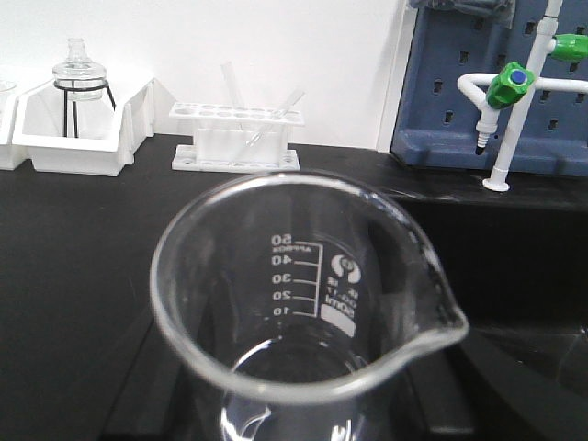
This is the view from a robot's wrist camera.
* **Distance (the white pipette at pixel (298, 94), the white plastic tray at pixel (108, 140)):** 30.5 cm
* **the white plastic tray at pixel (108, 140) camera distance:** 68.2 cm
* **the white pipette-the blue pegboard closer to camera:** The white pipette
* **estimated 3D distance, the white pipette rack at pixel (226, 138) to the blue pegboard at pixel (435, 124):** 40.6 cm
